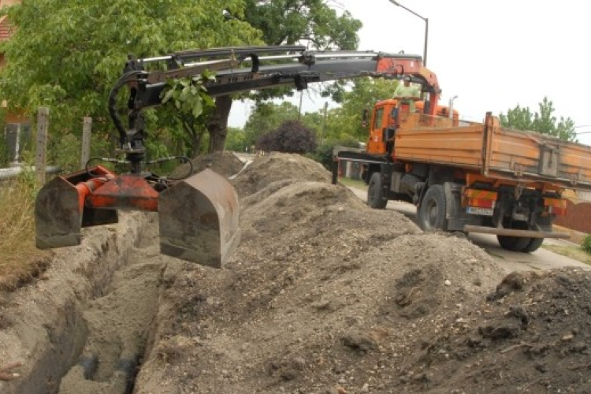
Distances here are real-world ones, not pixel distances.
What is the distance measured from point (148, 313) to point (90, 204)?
3588 millimetres

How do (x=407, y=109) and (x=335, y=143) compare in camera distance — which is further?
(x=335, y=143)

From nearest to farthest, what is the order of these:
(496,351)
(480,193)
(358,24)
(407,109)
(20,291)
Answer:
1. (496,351)
2. (20,291)
3. (480,193)
4. (407,109)
5. (358,24)

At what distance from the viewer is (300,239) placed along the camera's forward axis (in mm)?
8133

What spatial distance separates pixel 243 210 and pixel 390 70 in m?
3.85

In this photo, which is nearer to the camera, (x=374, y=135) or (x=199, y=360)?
(x=199, y=360)

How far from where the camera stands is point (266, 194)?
14.1 metres

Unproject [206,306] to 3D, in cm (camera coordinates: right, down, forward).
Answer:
(-86, 105, 662)

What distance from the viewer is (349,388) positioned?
464 centimetres

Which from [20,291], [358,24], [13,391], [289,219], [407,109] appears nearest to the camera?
[13,391]

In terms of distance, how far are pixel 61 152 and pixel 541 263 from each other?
8587 mm

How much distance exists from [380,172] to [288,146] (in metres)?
18.7

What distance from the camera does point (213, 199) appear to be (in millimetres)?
4355

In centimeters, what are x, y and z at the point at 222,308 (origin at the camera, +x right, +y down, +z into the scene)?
(-70, 106, 659)

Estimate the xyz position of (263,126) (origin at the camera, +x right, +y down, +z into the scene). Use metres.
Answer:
(-2.99, -6.60, 64.56)

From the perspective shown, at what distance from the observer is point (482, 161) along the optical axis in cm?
1109

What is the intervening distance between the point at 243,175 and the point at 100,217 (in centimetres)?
1415

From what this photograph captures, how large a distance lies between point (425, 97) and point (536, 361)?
490 inches

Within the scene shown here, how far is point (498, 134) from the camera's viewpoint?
1109cm

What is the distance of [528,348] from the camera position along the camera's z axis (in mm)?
4051

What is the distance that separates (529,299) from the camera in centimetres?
455

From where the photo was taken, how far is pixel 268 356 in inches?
209
